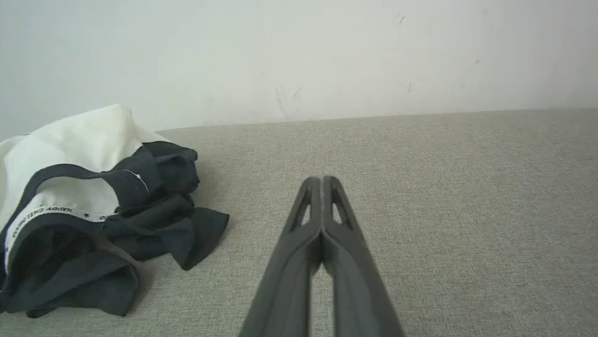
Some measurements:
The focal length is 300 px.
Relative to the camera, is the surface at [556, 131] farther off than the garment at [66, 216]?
Yep

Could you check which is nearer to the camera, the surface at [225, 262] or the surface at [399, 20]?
The surface at [225, 262]

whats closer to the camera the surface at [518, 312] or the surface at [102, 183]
The surface at [518, 312]

